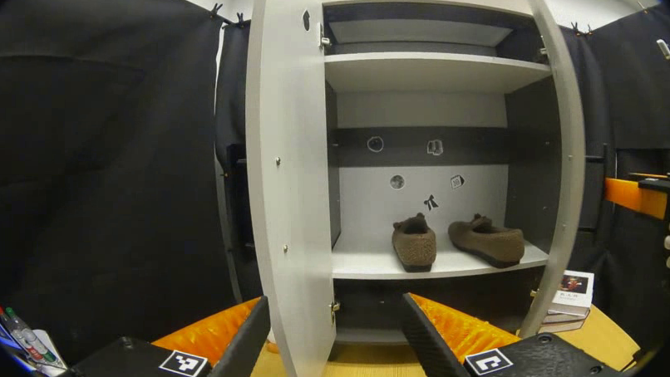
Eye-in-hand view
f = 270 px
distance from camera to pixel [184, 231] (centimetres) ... 87.8
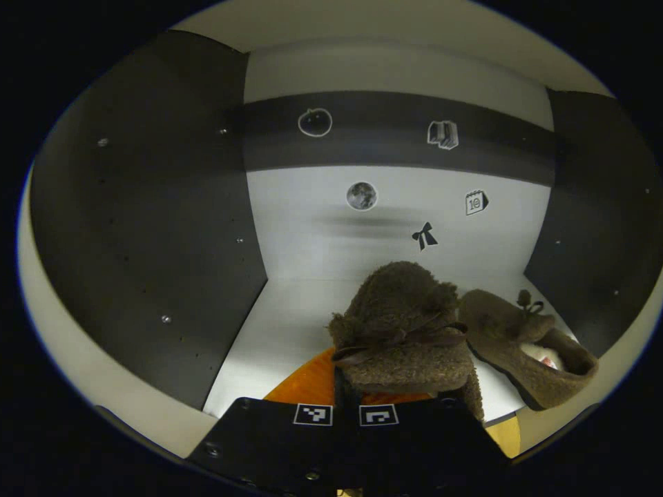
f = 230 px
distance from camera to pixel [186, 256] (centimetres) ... 17.2
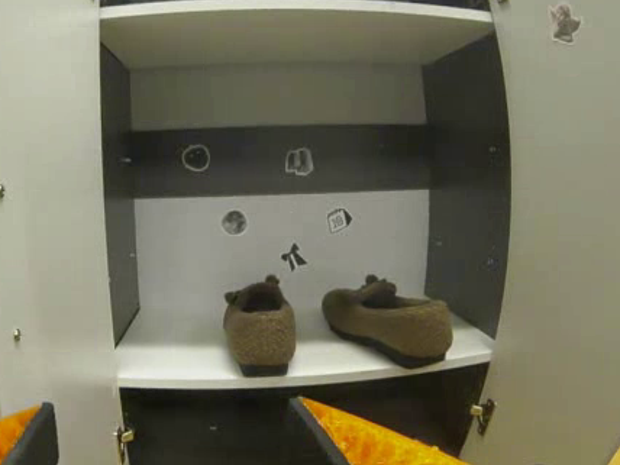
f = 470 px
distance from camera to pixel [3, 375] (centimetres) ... 20.8
